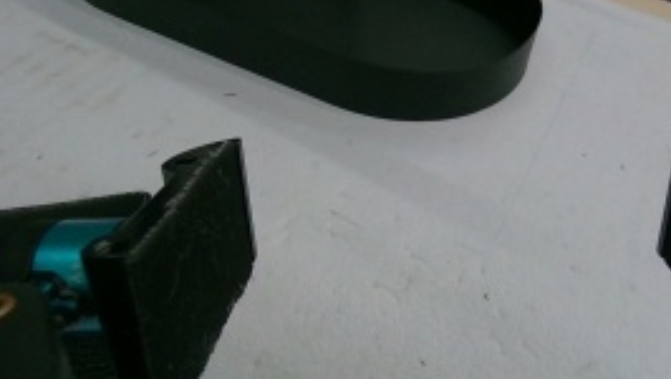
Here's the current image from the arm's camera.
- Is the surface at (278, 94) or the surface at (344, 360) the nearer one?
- The surface at (344, 360) is nearer.
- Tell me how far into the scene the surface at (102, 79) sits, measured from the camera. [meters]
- Its depth is about 0.282 m.
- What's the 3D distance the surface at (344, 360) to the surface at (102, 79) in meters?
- ~0.187 m
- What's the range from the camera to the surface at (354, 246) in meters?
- 0.215 m from the camera.
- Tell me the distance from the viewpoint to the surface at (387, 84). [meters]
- The surface at (387, 84) sits about 0.252 m away.
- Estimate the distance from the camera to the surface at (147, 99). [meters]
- Around 0.272 m.
